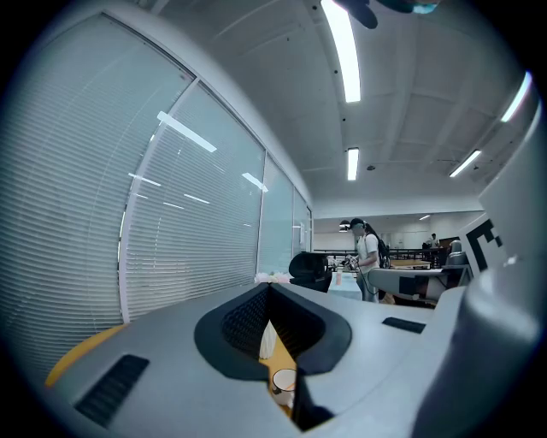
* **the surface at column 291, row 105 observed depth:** 189 cm
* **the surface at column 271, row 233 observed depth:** 159 cm
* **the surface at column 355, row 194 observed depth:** 391 cm
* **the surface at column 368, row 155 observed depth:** 293 cm
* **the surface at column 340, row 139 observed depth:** 255 cm
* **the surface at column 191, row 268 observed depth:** 69 cm
